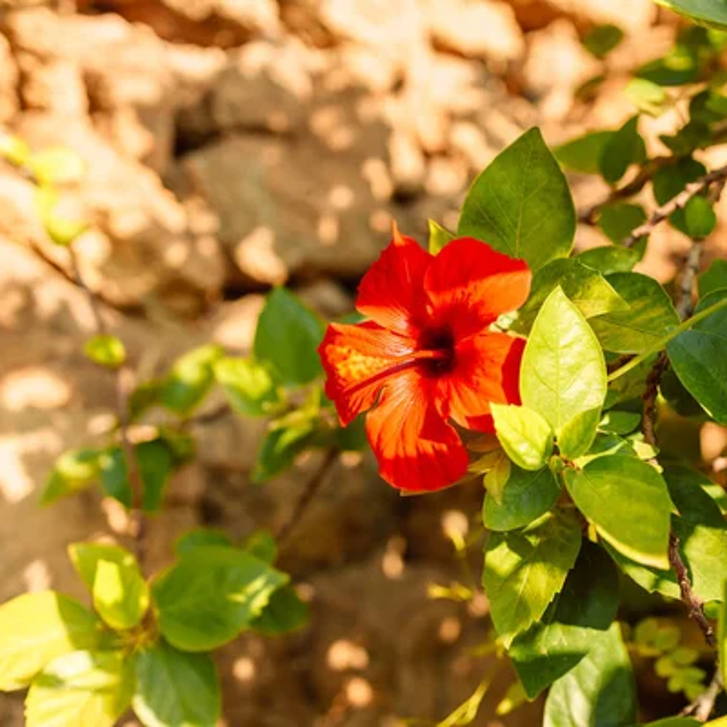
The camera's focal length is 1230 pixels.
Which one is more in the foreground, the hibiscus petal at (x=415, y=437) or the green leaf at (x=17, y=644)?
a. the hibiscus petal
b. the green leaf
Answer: a
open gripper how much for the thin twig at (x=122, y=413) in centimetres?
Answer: 0.4cm.
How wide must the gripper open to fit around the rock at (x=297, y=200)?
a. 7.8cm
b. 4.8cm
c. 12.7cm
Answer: c
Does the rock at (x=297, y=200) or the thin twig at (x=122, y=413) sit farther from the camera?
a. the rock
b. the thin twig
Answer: a
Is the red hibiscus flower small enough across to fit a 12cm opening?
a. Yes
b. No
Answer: a
